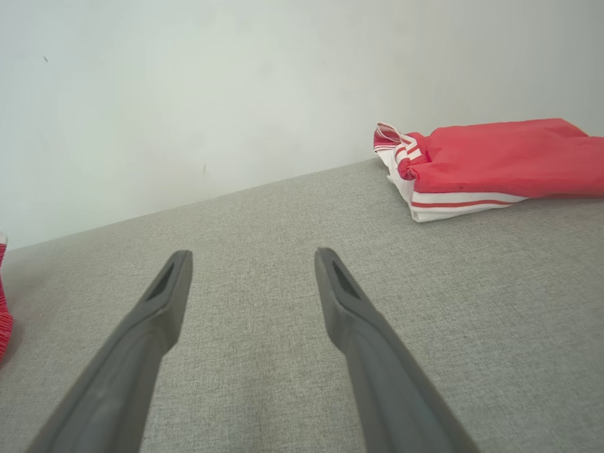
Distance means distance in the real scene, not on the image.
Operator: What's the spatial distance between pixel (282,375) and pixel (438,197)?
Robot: 0.178 metres
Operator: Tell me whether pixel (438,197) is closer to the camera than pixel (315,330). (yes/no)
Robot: no
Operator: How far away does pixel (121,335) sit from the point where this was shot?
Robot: 0.068 metres
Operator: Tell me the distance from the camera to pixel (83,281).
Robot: 0.286 metres
